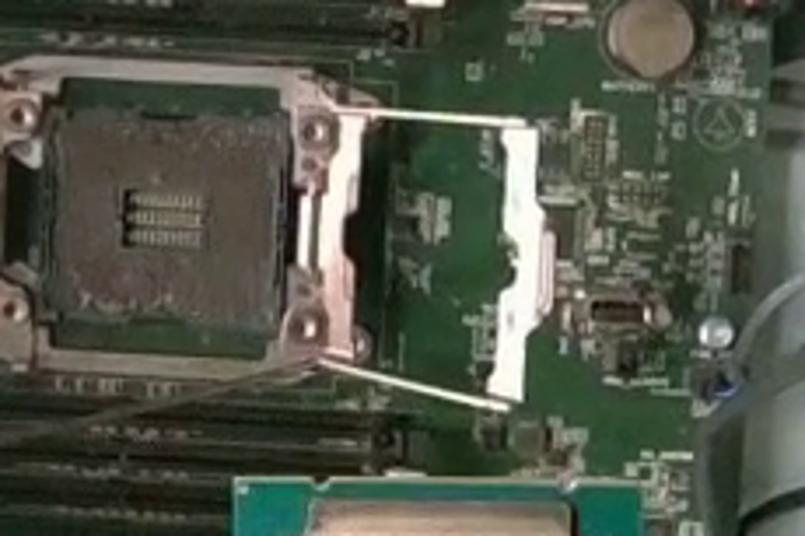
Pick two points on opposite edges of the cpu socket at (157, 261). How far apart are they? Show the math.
True span ~ 7.5 cm
Edges: (152, 372), (166, 64)
Apparent span = sqrt((166 - 152)**2 + (372 - 64)**2) = 308 px
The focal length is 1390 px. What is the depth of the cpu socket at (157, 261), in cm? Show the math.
Distance from the camera = focal length * true span / apparent span = 1390 * 7.5 / 308 = 33.8 cm
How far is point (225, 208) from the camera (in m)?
0.33
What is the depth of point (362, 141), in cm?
33.0
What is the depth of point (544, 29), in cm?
33.6
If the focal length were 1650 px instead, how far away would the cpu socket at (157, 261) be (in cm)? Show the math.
Distance from the camera = focal length * true span / apparent span = 1650 * 7.5 / 308 = 40.2 cm
